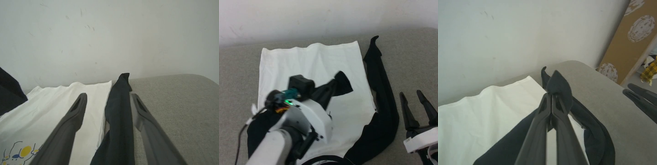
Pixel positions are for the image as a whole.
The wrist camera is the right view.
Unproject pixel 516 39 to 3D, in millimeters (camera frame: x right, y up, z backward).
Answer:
(-129, 178, -476)

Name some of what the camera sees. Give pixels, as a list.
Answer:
- pinched cuff (559,88)

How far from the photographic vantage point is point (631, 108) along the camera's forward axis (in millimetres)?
377

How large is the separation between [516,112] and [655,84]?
1515 mm

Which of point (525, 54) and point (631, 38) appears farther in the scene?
point (631, 38)

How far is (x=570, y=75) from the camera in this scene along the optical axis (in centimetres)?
48.8

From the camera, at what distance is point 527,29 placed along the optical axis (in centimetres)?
47.6

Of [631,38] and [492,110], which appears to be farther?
[631,38]

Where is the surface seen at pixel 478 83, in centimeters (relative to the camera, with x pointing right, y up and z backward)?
(-29.9, -0.5, -50.5)

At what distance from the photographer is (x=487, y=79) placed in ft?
1.70

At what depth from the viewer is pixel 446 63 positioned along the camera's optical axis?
39.2cm

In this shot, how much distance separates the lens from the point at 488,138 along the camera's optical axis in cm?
25.6

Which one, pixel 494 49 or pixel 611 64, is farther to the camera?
pixel 611 64

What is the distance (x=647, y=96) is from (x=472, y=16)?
1.630 ft

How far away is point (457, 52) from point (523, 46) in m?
0.24

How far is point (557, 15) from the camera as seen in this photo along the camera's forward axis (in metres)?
0.51

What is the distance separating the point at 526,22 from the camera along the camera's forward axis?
453mm

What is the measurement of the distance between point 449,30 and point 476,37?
0.07 m
